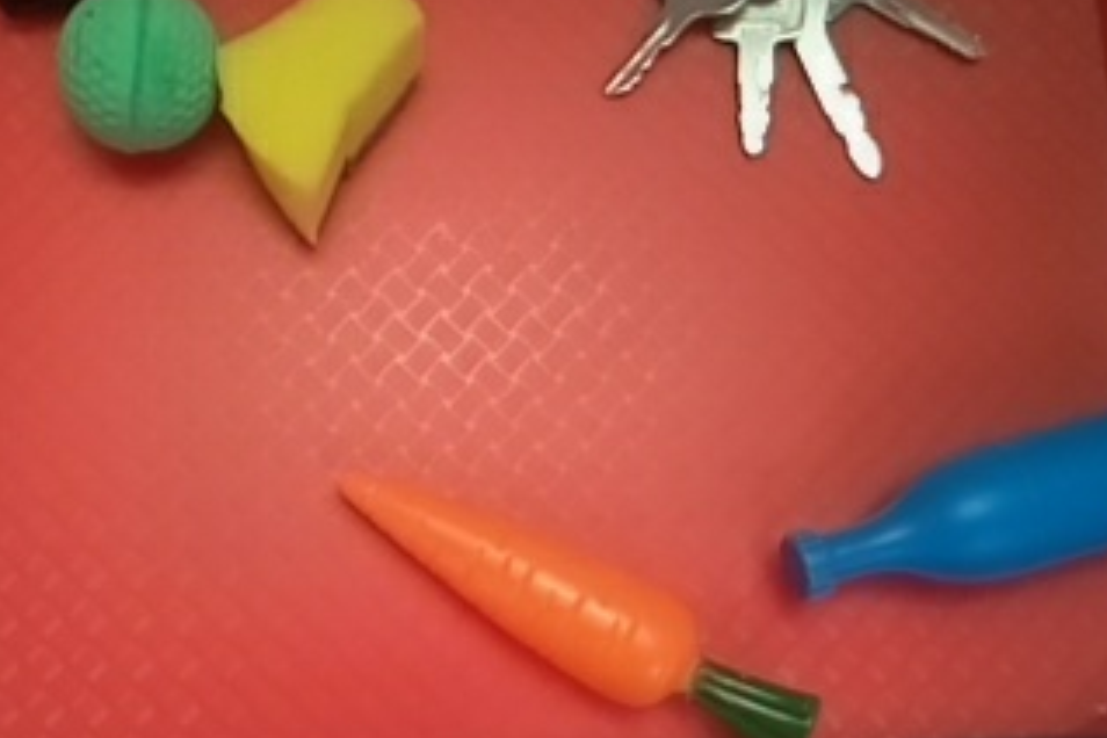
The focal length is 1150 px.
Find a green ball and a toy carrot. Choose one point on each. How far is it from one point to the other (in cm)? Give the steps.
Green ball: at (140, 57), depth ≈ 29.6 cm
Toy carrot: at (558, 610), depth ≈ 29.7 cm
Offset in the image plane ≈ 18.0 cm
Depth offset = 29.7 - 29.6 = 0.1 cm
Distance = √(offset in the image plane² + depth offset²) = √(18.0² + 0.1²) = 18.0 cm
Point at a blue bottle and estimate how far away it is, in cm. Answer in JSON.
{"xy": [1011, 506], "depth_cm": 29.4}
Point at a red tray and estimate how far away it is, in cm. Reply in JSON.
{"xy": [426, 715], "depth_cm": 31.2}
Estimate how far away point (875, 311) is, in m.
0.323
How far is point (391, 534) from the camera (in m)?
0.311
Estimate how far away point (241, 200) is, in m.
0.324
